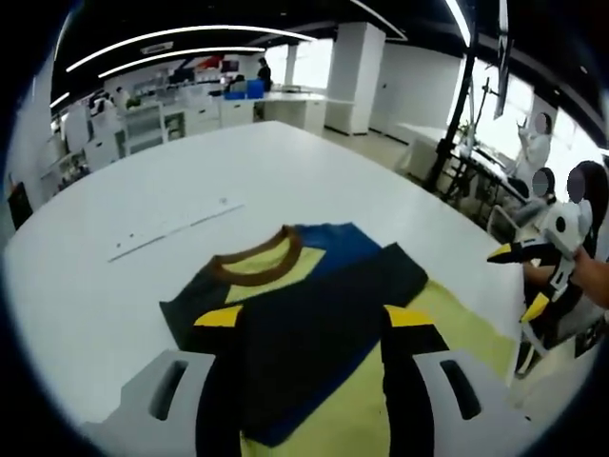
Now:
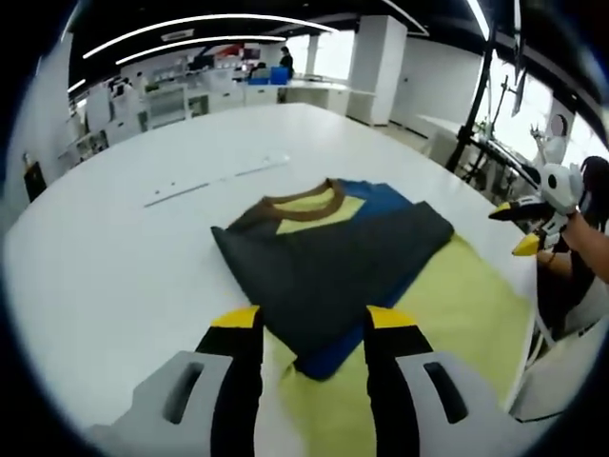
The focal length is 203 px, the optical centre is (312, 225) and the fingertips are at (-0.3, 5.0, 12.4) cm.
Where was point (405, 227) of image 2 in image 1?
[372, 279]
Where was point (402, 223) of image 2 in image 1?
[368, 275]
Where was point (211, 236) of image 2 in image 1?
[160, 311]
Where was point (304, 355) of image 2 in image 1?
[257, 427]
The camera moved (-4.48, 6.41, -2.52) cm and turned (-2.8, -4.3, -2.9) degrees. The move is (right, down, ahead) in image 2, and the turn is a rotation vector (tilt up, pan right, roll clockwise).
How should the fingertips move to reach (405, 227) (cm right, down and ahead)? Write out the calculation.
In image 1: (372, 279)
Lens distortion: too large to triangulate
Depth ≈ 27.5 cm
Right of the camera ≈ 13.7 cm
Down from the camera ≈ 0.3 cm
From the fingertips = (right, down, depth) − fingertips = (13.7, 0.3, 27.5) − (-0.3, 5.0, 12.4) = (14.0, -4.7, 15.1) cm
Would closing now pinch that exact spot? no
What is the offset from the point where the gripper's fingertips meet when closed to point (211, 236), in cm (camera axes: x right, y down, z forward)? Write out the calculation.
In image 1: (160, 311)
Lens distortion: too large to triangulate
Depth ≈ 23.3 cm
Right of the camera ≈ -12.7 cm
Down from the camera ≈ 1.4 cm
From the fingertips = (right, down, depth) − fingertips = (-12.7, 1.4, 23.3) − (-0.3, 5.0, 12.4) = (-12.4, -3.6, 10.9) cm
Would closing now pinch that exact spot? no
